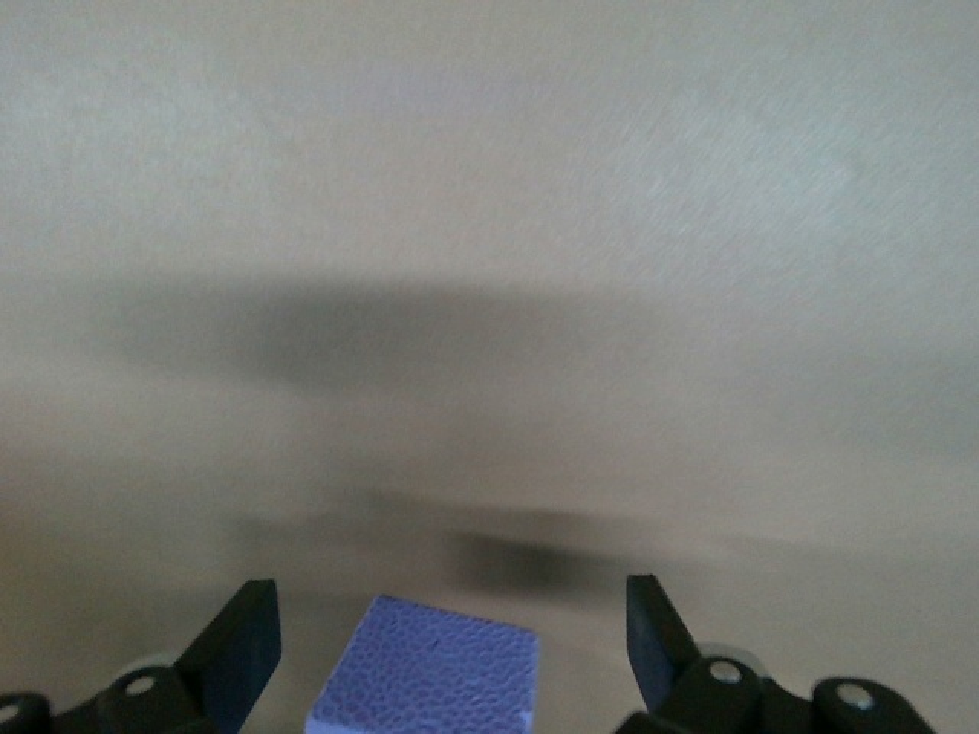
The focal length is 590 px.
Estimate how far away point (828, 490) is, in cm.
18.0
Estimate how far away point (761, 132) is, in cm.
16.4
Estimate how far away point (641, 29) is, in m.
0.163
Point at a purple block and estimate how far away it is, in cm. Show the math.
Location: (422, 669)
Opposite edges: (338, 665), (536, 665)
Apparent span = 536 - 338 = 198 px
Actual span ≈ 6.2 cm
Distance = focal length * actual span / apparent span = 590 * 6.2 / 198 = 18.5 cm
